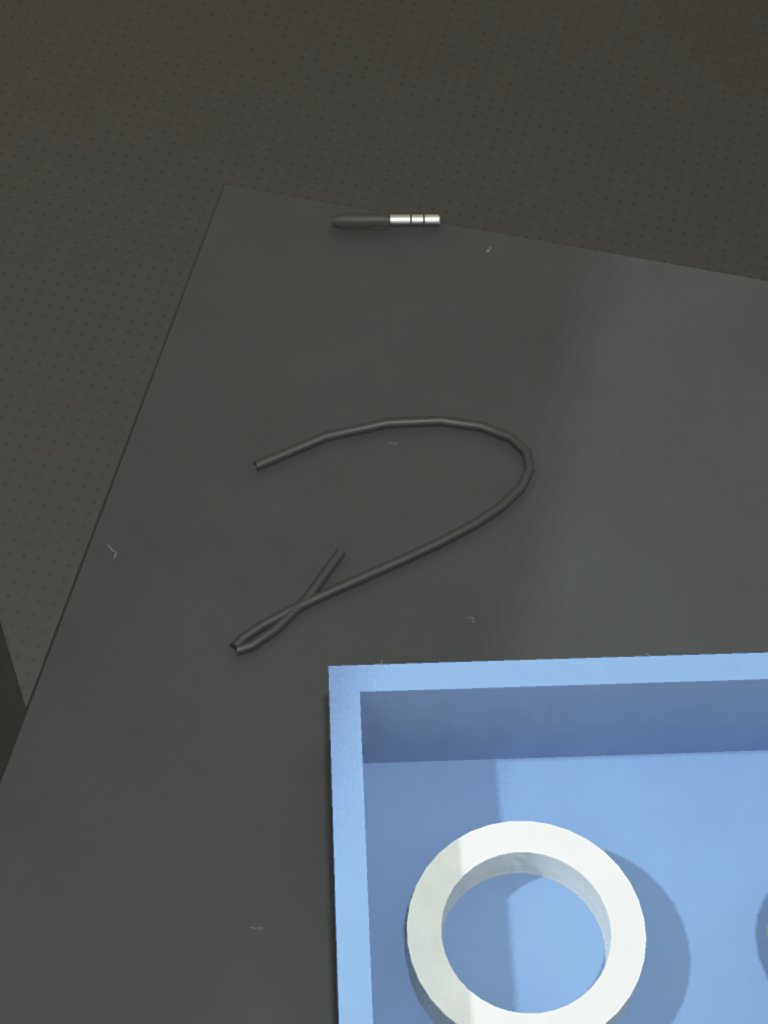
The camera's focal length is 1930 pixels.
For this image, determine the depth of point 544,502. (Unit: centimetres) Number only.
102.1
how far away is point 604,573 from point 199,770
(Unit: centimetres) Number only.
23.3
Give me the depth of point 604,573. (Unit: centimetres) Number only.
99.6
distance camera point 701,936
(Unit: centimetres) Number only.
88.3
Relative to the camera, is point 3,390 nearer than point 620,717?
No.
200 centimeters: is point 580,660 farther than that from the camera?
No.
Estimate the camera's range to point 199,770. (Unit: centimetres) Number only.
93.0
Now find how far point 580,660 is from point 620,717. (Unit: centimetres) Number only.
4.1
